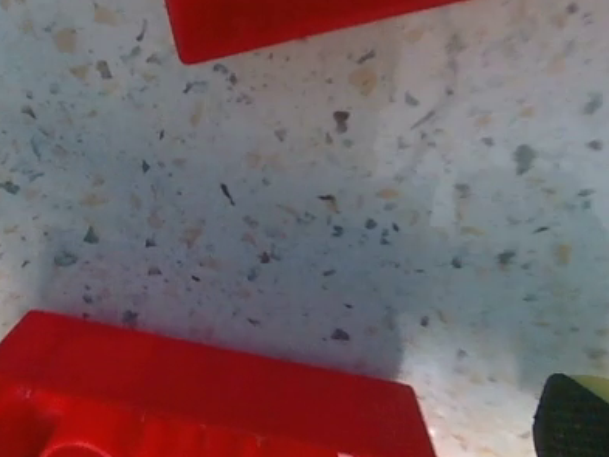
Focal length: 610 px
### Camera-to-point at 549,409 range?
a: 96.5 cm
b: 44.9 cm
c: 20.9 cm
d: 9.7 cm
d

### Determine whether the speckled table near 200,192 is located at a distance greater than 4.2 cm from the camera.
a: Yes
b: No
a

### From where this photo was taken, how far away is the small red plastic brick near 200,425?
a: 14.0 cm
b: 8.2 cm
b

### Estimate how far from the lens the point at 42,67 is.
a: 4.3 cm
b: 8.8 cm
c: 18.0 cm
b

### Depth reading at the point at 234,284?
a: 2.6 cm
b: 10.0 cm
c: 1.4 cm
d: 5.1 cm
b

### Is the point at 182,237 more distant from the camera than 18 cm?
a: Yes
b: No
b

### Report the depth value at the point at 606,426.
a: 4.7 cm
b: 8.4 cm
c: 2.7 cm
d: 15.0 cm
b

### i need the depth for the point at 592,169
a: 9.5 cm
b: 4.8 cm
a

